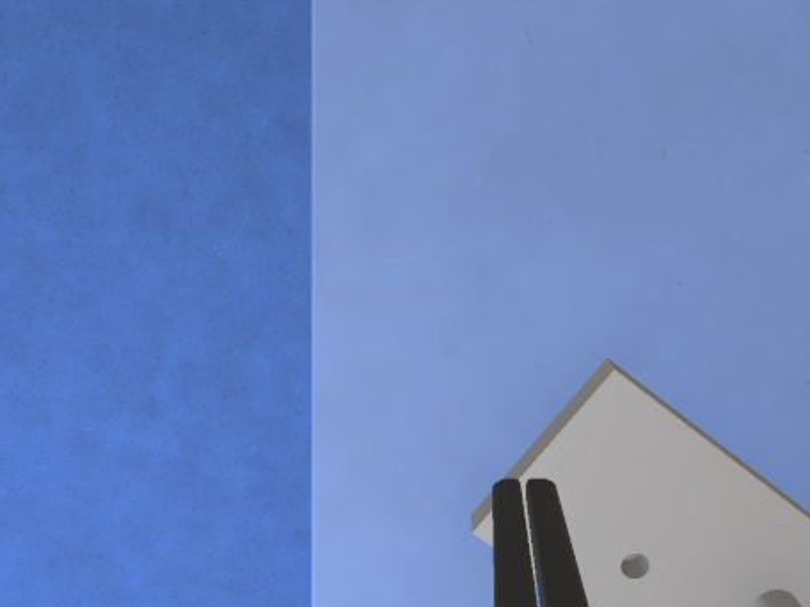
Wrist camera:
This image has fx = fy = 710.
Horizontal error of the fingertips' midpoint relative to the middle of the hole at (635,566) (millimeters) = 130
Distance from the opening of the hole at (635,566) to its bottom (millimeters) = 13
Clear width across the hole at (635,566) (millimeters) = 12
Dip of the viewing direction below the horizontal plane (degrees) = 75
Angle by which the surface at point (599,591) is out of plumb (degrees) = 90
